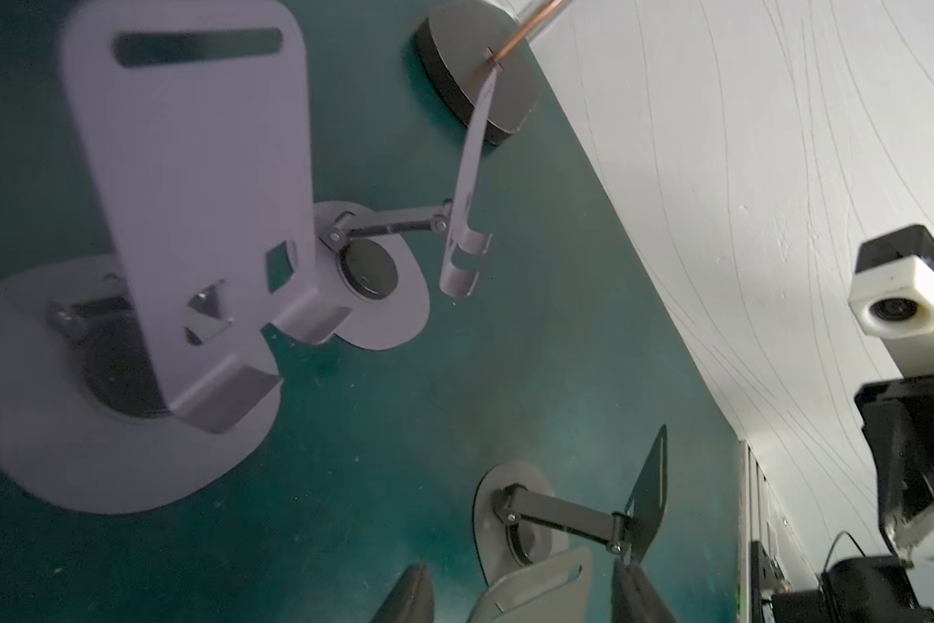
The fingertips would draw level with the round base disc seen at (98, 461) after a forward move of 0.04 metres.
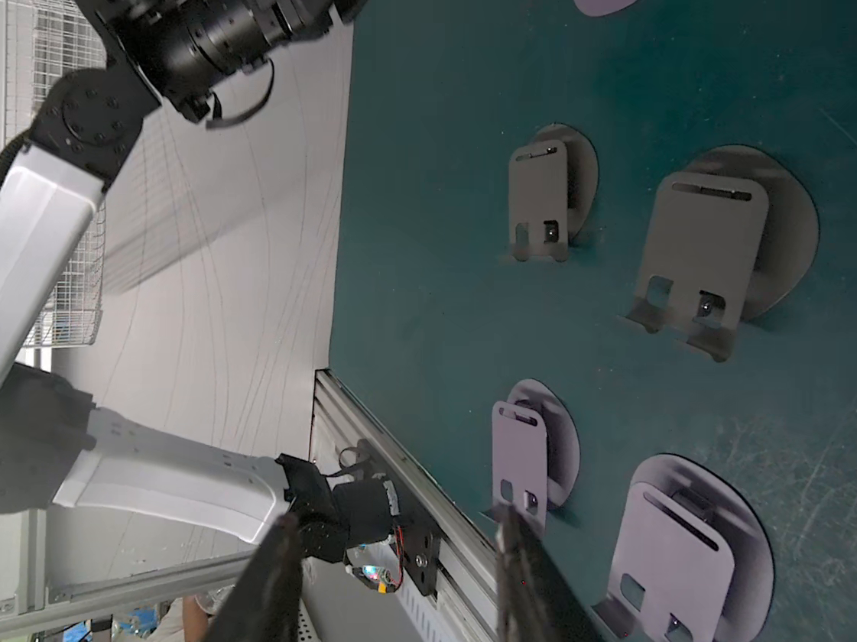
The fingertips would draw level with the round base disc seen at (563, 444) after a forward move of 0.21 metres.
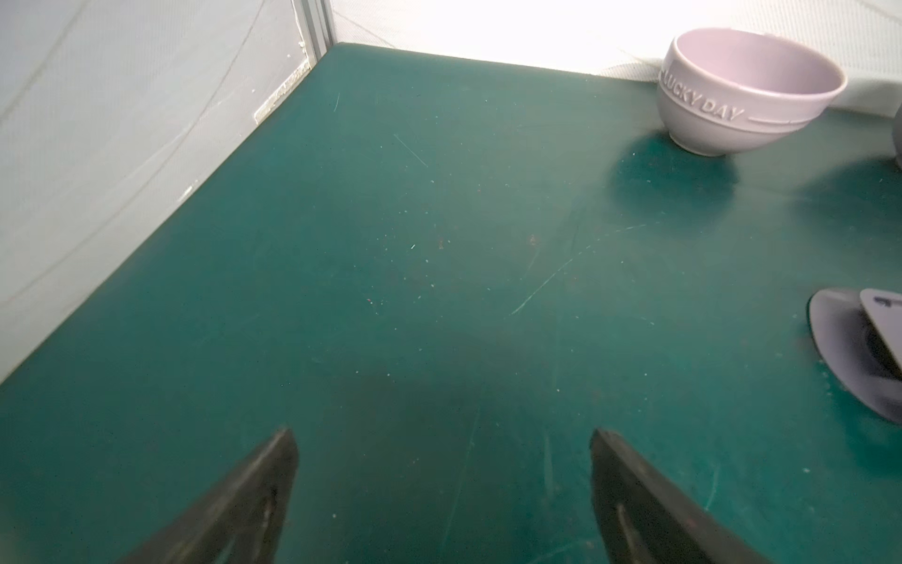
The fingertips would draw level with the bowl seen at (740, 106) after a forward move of 0.18 metres.
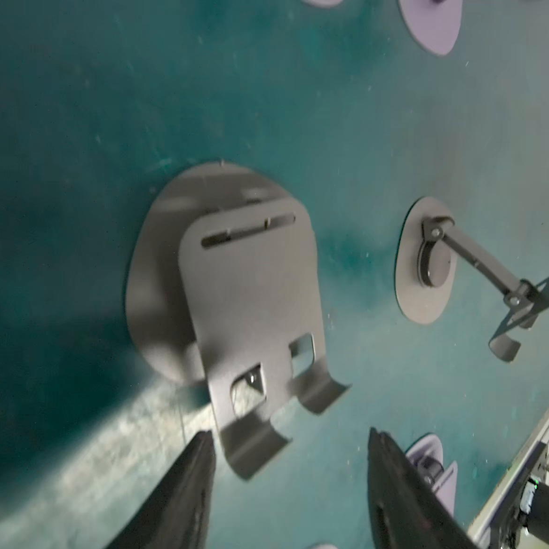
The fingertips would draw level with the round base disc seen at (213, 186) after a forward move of 0.06 metres.
